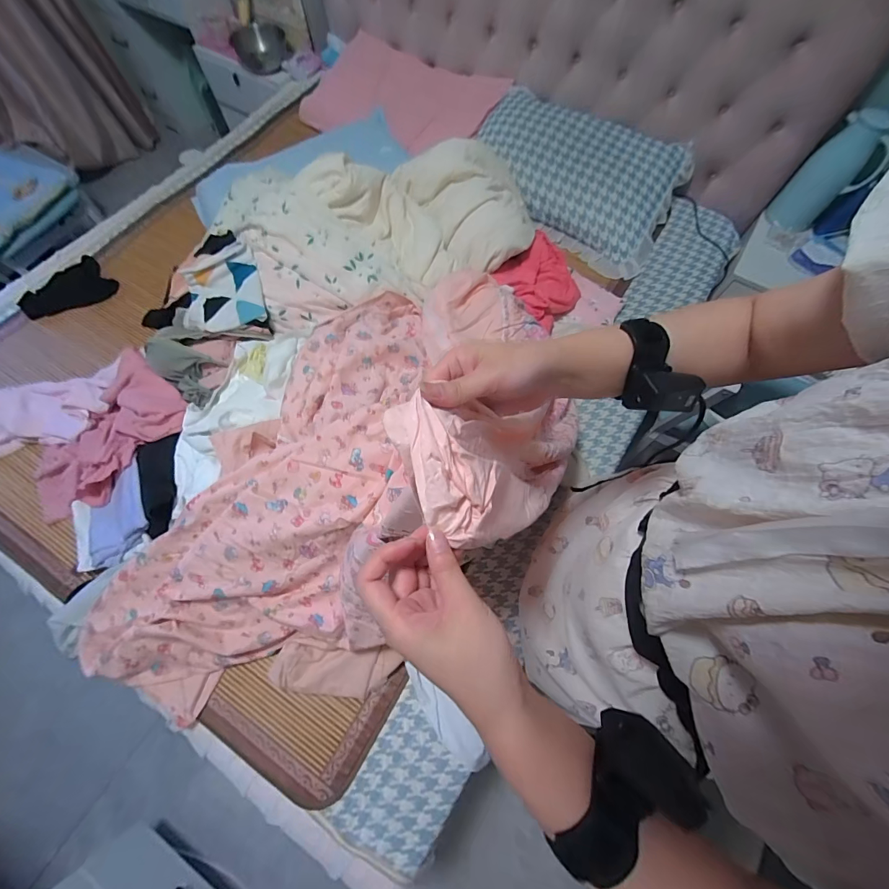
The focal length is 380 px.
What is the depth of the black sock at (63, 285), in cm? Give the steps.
Edges: (25, 315), (100, 268)
True size ≈ 27.5 cm
Size in the image = √((100 − 25)² + (315 − 268)²) = 89 px
Distance from the camera = focal length × true size ÷ size in the image = 380 × 27.5 ÷ 89 = 117.4 cm
